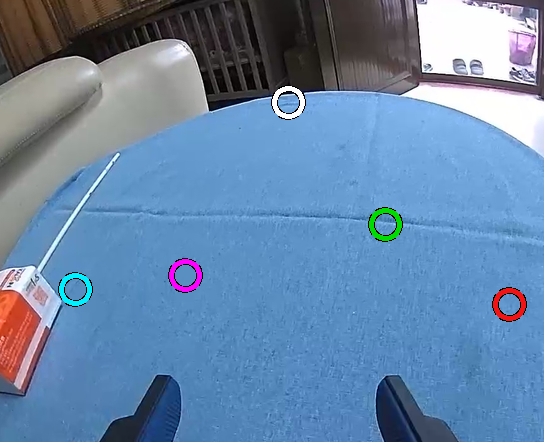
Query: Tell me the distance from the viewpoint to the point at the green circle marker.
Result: Roughly 407 mm.
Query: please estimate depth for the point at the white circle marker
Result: Roughly 778 mm.
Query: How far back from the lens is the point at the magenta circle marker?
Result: Roughly 406 mm.
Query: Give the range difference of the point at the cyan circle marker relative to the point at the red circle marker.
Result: Roughly 144 mm.
